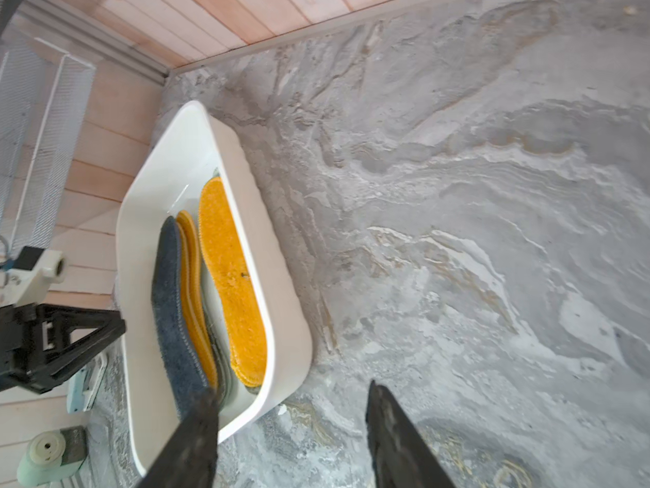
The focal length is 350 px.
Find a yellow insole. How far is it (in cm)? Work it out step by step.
Pixel: (191, 296)
Opposite edges: (181, 211), (204, 373)
Size in the image = √((204 − 181)² + (373 − 211)²) = 164 px
Physical size ≈ 20.9 cm
Distance = focal length × physical size / size in the image = 350 × 20.9 / 164 = 44.6 cm
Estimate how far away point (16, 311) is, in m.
0.33
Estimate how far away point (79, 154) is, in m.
0.67
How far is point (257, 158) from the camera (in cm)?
43.7
